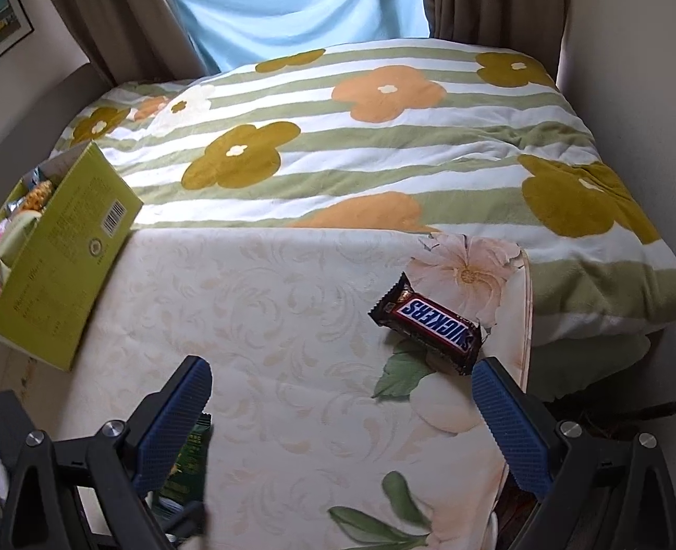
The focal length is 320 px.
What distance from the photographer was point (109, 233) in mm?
305

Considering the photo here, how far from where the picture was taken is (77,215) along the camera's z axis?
10.12 inches

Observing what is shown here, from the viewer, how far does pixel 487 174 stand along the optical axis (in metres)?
0.455

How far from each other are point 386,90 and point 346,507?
81.7cm

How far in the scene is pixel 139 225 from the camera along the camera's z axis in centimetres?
63.6

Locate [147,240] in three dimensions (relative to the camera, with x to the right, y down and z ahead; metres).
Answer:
(-0.224, -0.040, 0.328)

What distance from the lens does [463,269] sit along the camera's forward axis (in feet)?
0.749

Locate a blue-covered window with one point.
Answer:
[297, 3]

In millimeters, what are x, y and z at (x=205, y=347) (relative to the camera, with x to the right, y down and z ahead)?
(-107, 59, 240)

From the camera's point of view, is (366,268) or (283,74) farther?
(283,74)

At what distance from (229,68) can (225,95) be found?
1.975 feet

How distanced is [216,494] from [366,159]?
579 millimetres

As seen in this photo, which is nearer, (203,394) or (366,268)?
(203,394)

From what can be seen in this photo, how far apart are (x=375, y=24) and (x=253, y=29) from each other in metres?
0.541

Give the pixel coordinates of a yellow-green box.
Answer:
(62, 270)

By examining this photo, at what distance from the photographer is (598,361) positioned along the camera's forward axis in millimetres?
361

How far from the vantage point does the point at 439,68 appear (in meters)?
0.720

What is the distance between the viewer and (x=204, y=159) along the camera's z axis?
0.706 meters

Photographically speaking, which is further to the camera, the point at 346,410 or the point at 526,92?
the point at 526,92
